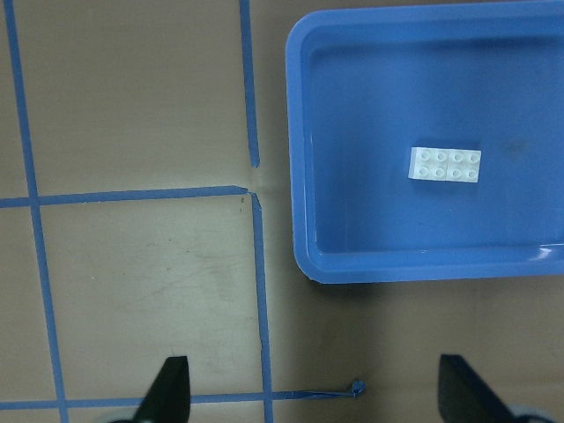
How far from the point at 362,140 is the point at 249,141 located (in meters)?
0.12

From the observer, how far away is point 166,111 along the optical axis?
427 mm

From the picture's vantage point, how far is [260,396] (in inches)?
18.52

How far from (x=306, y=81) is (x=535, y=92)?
0.772 feet

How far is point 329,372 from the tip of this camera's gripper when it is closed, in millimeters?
332

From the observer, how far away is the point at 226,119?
427mm

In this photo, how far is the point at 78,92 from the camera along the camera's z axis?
1.394 ft

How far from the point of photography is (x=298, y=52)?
1.267 ft

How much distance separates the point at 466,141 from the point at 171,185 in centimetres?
31.4

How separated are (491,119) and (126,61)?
0.38 m

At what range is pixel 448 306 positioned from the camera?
45.2cm

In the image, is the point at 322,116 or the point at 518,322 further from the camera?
the point at 518,322

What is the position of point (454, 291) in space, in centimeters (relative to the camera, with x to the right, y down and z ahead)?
(18.7, 8.6, 45.0)

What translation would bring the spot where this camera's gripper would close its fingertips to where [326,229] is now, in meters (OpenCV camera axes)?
(0.033, -0.040, 0.281)

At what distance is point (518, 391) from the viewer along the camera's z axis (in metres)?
0.47

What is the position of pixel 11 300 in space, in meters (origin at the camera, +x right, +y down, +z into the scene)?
(-0.308, 0.098, 0.459)

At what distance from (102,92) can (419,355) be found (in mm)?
446

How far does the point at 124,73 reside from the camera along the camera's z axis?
422mm

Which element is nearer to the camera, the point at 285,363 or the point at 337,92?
the point at 337,92

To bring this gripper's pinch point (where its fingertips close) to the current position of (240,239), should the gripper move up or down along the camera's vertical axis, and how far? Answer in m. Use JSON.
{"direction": "up", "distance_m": 0.029}

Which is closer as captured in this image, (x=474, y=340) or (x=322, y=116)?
(x=322, y=116)

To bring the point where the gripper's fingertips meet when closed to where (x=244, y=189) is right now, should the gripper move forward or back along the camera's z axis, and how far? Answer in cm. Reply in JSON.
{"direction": "forward", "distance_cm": 27.7}

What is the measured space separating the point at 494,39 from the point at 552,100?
8.7 centimetres

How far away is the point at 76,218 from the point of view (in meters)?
0.44

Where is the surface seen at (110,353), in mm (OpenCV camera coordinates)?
(-198, 161, 466)
